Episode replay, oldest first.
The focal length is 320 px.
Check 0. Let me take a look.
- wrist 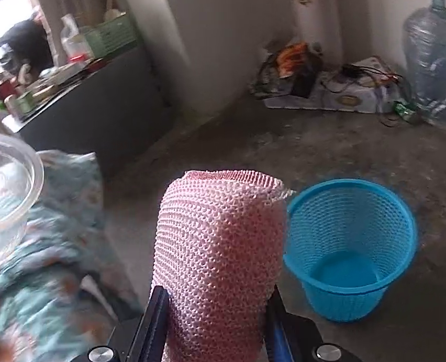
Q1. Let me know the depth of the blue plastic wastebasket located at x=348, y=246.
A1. About 71.1 cm

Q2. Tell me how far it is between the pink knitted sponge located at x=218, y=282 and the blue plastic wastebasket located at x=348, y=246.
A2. About 69.7 cm

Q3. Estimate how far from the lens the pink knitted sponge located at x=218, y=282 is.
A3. About 9.4 cm

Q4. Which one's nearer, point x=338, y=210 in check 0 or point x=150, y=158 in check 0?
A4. Point x=338, y=210 in check 0

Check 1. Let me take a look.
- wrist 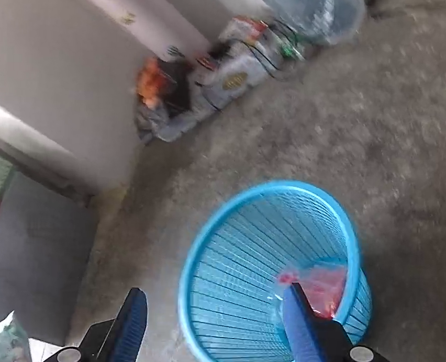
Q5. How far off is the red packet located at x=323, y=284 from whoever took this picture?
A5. About 47.9 cm

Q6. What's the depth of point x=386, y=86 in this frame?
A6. About 65.2 cm

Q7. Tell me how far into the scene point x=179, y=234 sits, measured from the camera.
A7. About 86.5 cm

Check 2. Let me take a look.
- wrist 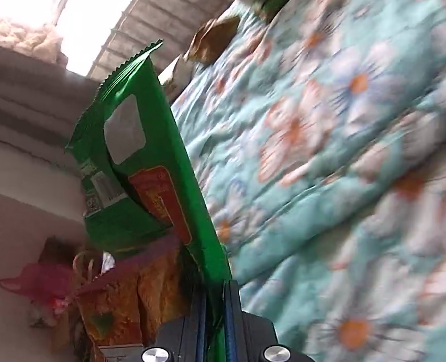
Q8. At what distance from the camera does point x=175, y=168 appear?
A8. About 11.1 cm

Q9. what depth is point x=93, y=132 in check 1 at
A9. About 117.6 cm

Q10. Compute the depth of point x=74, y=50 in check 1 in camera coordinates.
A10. About 114.4 cm

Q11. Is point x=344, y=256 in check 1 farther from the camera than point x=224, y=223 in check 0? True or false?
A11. True

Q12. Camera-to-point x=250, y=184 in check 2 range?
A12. About 22.8 cm

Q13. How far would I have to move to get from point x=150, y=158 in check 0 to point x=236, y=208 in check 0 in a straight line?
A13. About 124.1 cm

